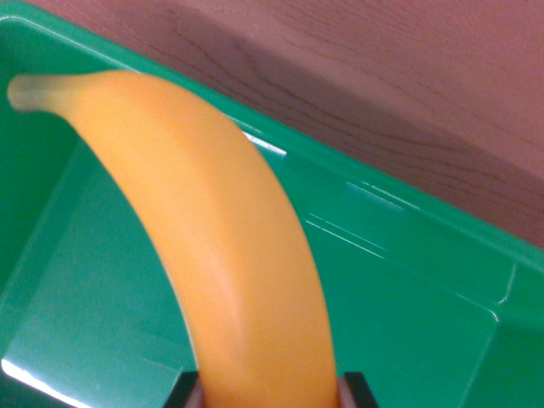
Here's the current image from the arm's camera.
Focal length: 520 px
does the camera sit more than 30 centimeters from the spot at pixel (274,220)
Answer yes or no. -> No.
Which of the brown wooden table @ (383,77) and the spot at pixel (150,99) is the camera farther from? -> The brown wooden table @ (383,77).
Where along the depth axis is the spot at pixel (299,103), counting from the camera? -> Around 40.2 centimeters.
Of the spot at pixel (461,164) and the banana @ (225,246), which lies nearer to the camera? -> The banana @ (225,246).
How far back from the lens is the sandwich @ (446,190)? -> No sandwich in view, so I can't say.
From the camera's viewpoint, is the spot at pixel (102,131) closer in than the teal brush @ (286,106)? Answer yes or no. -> The camera can't see the teal brush from here.
